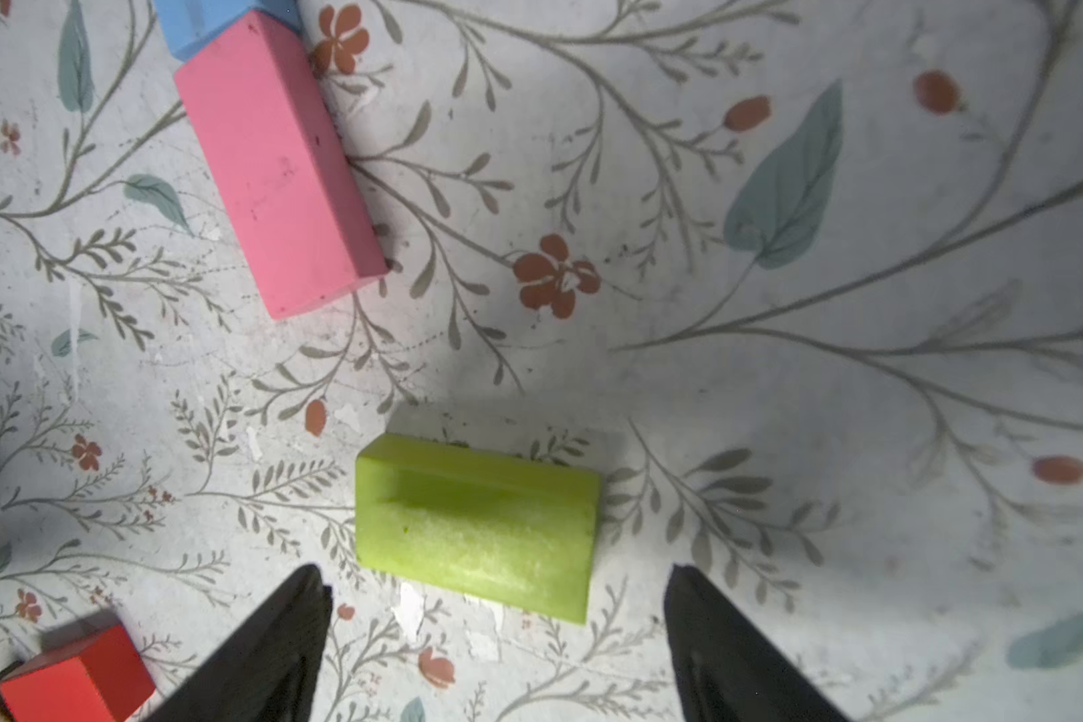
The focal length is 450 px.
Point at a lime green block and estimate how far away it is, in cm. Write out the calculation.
Location: (478, 523)
Endpoints: (356, 503), (593, 548)
Apparent size = √((593 - 356)² + (548 - 503)²) = 241 px
True size ≈ 6.0 cm
Depth = focal length × true size / apparent size = 450 × 6.0 / 241 = 11.2 cm
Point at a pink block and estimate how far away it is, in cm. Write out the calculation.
Location: (247, 85)
Endpoints: (217, 186), (337, 137)
Apparent size = √((337 - 217)² + (186 - 137)²) = 130 px
True size ≈ 3.1 cm
Depth = focal length × true size / apparent size = 450 × 3.1 / 130 = 10.7 cm
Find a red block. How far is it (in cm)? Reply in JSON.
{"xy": [77, 690], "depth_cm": 16.5}
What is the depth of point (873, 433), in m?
0.094
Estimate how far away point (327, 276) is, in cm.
10.6
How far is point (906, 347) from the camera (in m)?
0.090
